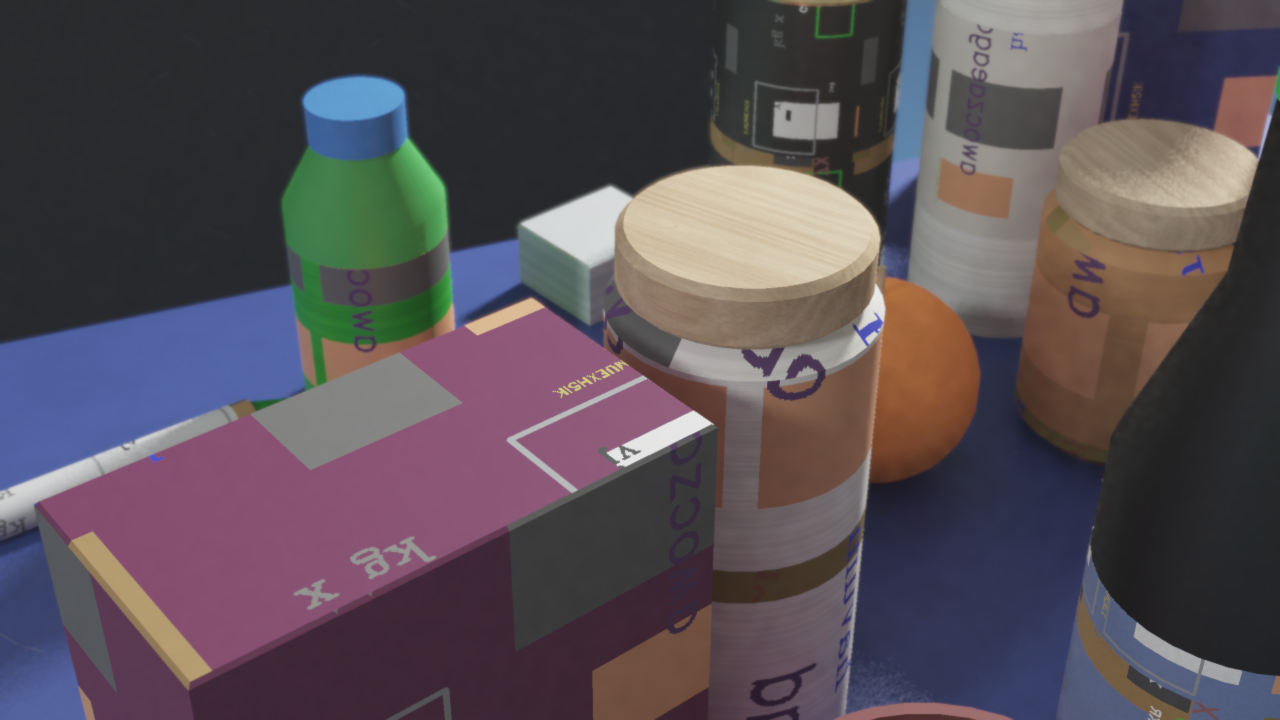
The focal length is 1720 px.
How far away does the bottle @ (364, 233) sit from the point where this was shot?
A. 111.8 centimeters
B. 51.5 centimeters
C. 242.3 centimeters
Answer: B
What's the z-distance of the jar @ (1123, 269) from the camera?
A. 96.6 centimeters
B. 185.3 centimeters
C. 50.3 centimeters
D. 26.2 centimeters
Answer: C
is the camera less than 140 centimeters away from the spot at (579, 323)
A. Yes
B. No
Answer: A
Which would the camera see as farther away: the spot at (711, 355) or the spot at (158, 696)?
A. the spot at (158, 696)
B. the spot at (711, 355)
Answer: B
So how far away from us is the spot at (713, 697) in this picture?
A. 14.9 centimeters
B. 24.7 centimeters
C. 41.1 centimeters
Answer: C
What is the true 3D distance from the bottle @ (364, 233) to the jar @ (1123, 269)?
A. 10.5 centimeters
B. 22.4 centimeters
C. 48.1 centimeters
D. 103.2 centimeters
Answer: B
Does the spot at (859, 656) lie farther from the camera than the spot at (334, 469)?
A. Yes
B. No
Answer: A
Can you tell how far the spot at (885, 629) is from the camera?
A. 99.5 centimeters
B. 48.6 centimeters
Answer: B
